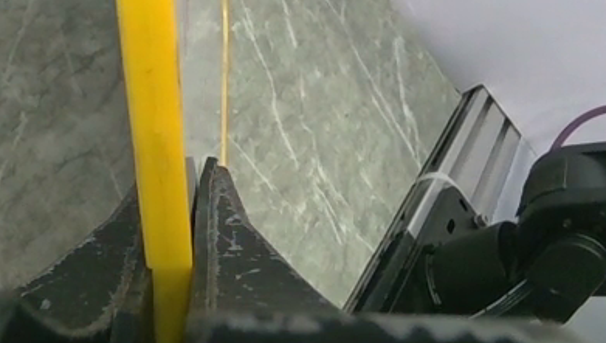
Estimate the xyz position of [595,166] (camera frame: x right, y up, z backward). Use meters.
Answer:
(0.165, 0.004, -0.404)

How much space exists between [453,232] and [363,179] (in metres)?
0.094

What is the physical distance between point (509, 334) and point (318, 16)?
1.696ft

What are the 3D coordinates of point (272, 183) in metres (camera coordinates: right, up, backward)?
(-0.020, -0.007, -0.410)

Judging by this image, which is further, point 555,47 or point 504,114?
point 504,114

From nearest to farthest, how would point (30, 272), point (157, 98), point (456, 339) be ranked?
point (456, 339) < point (157, 98) < point (30, 272)

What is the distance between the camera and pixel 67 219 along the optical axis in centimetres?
29.6

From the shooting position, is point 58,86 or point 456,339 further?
point 58,86

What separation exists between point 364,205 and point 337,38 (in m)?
0.148

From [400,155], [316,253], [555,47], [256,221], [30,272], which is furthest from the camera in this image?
[555,47]

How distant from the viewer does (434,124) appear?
0.601 meters

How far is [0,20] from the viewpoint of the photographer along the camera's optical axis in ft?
1.013

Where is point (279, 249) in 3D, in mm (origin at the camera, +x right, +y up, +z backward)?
(-14, -44, -392)

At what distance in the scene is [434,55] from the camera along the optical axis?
70.0 centimetres

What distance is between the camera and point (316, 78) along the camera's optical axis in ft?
1.624

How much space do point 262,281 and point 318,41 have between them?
447 millimetres

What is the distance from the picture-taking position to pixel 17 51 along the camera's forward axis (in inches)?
12.18

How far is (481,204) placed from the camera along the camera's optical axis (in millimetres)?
592

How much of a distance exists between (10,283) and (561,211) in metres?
0.288

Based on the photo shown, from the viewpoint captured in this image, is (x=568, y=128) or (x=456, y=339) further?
(x=568, y=128)

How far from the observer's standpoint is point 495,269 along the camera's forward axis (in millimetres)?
433

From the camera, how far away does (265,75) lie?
0.449 metres
